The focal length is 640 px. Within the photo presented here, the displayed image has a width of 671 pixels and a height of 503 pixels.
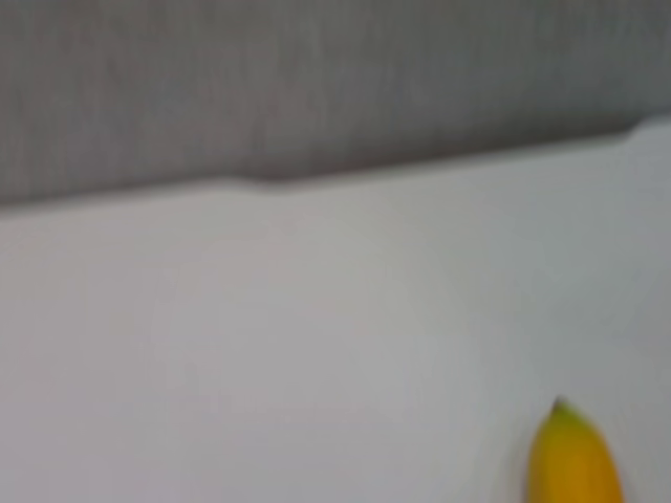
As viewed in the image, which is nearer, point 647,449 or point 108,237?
point 647,449

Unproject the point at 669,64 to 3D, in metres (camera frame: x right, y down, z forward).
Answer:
(0.311, -0.174, 0.589)

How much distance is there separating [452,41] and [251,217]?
222 millimetres

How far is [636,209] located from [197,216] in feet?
1.06

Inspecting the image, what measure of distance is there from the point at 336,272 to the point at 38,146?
10.23 inches

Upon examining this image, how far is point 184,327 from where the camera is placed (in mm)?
386

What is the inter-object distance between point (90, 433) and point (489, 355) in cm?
21.2

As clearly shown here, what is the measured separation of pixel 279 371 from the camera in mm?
351

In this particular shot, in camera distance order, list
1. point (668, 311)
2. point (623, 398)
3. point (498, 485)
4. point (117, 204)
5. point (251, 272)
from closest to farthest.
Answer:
point (498, 485)
point (623, 398)
point (668, 311)
point (251, 272)
point (117, 204)

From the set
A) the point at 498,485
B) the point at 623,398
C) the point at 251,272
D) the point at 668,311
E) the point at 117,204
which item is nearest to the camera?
the point at 498,485

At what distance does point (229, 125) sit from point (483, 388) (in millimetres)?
307

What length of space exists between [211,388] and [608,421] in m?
0.20

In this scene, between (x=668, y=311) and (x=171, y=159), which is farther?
(x=171, y=159)

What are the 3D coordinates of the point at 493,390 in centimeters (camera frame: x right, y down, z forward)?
(8.5, 7.0, 33.2)

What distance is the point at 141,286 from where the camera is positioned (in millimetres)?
422

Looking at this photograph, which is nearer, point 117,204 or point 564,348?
point 564,348

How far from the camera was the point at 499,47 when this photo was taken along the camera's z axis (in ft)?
1.78

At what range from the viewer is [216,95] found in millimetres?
509

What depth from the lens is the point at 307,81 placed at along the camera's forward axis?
52.0 centimetres

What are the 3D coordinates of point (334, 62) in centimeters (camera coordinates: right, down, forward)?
(0.5, -15.5, 51.6)

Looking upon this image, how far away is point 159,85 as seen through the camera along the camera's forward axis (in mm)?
494

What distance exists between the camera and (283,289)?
1.347 ft

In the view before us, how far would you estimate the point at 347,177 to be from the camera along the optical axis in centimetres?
52.9
